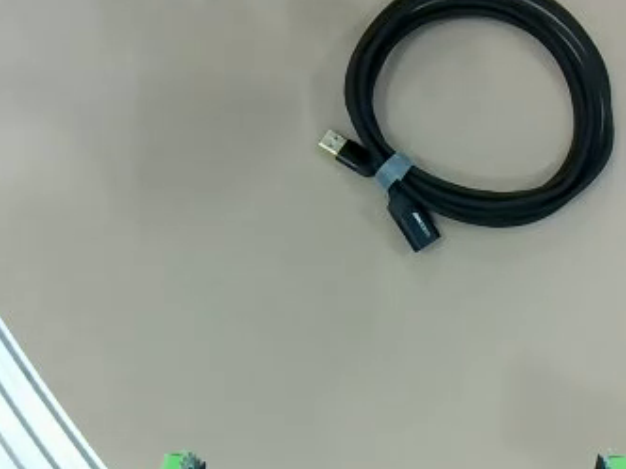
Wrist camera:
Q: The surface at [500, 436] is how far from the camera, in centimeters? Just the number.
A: 35.4
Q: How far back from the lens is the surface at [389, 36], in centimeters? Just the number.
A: 38.0
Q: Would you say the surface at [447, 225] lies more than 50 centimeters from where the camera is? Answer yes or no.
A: no
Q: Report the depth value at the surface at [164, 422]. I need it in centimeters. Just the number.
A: 37.5
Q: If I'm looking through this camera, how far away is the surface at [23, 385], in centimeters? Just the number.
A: 54.0
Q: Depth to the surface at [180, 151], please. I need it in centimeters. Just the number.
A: 39.7
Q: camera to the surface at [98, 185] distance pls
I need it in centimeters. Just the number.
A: 40.0
